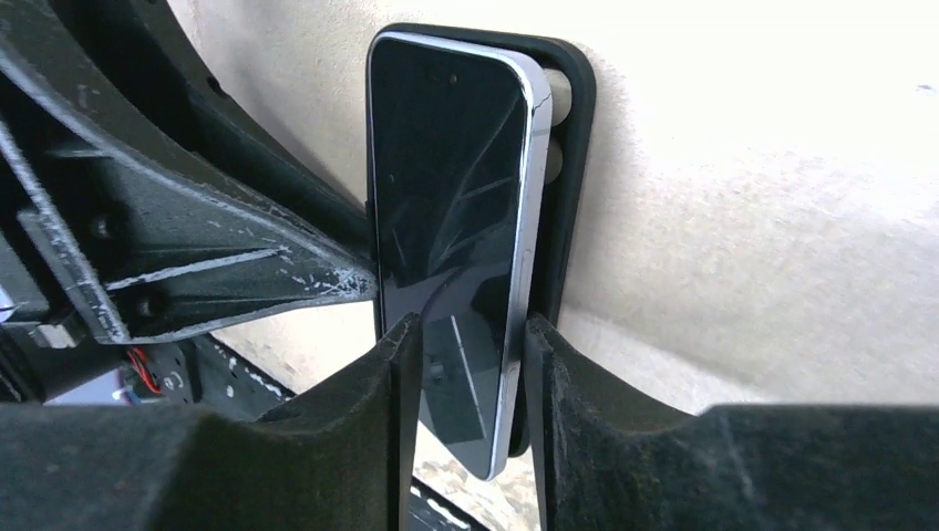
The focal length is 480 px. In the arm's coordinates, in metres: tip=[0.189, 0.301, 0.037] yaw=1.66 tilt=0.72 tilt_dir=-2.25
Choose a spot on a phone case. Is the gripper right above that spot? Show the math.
Phone case: pixel (556, 54)
Where the gripper would land: (474, 321)
Error right in the image ≈ 0.016 m
Error up in the image ≈ 0.076 m
Image right, in the arm's axes = (cos(yaw), sin(yaw)) = (cos(1.66), sin(1.66)) = (-0.089, 0.996)
Image up, in the arm's axes = (-sin(yaw), cos(yaw)) = (-0.996, -0.089)
Move = error right × image right + error up × image up = 0.016 × (-0.089, 0.996) + 0.076 × (-0.996, -0.089) = (-0.077, 0.009) m
Goal = tip + move = (0.189, 0.301) + (-0.077, 0.009) = (0.112, 0.310) m
Distance to move = √((-0.077)² + 0.009²) = 0.078 m
Lined up (within 0.02 m)? 0.078 ≥ 0.02, so no
